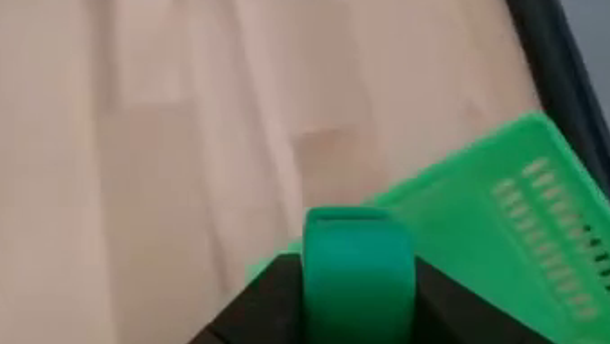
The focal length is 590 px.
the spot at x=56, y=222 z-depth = 0.261m
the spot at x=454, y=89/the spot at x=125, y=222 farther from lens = The spot at x=454, y=89
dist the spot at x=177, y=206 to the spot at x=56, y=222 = 0.054m
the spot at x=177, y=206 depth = 0.273m
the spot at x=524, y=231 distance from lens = 0.288m
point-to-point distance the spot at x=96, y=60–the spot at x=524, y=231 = 0.229m
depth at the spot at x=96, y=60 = 0.291m
